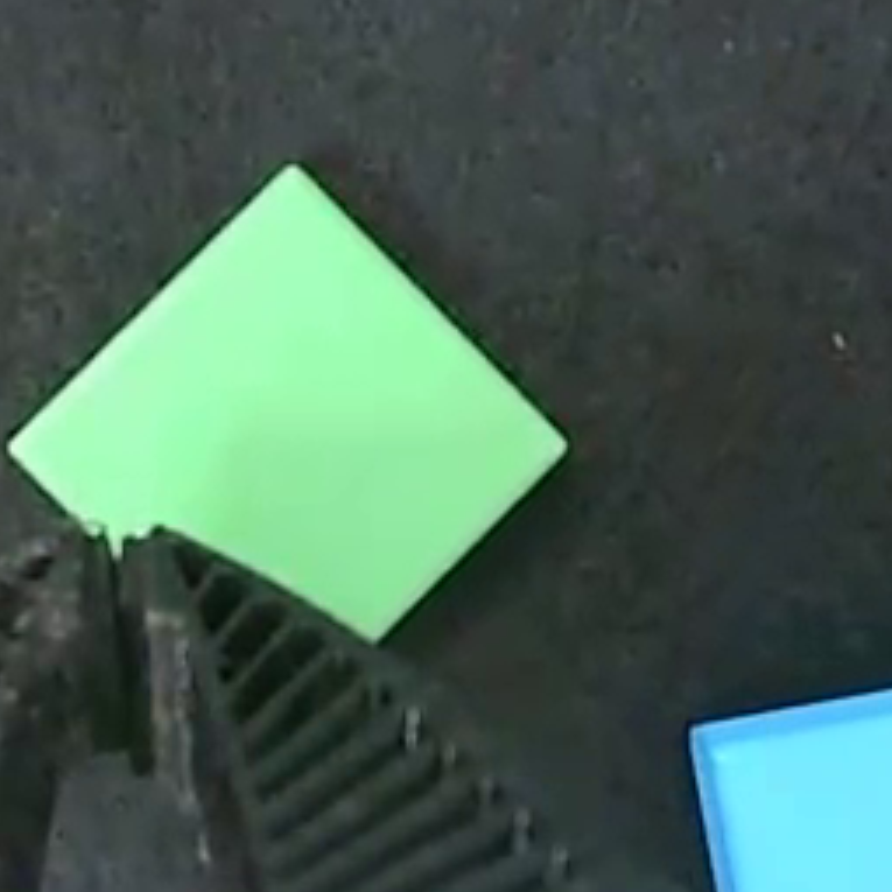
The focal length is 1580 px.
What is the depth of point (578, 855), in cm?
9.3
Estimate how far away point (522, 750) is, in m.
0.149
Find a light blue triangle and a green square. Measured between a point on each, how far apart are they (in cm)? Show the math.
Light blue triangle: pixel (876, 823), depth ≈ 14.2 cm
Green square: pixel (295, 404), depth ≈ 13.8 cm
Gap in the image plane ≈ 6.4 cm
Depth gap = 14.2 − 13.8 = 0.4 cm
Total distance = √(gap in the image plane² + depth gap²) = √(6.4² + 0.4²) = 6.4 cm
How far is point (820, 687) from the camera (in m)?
0.149
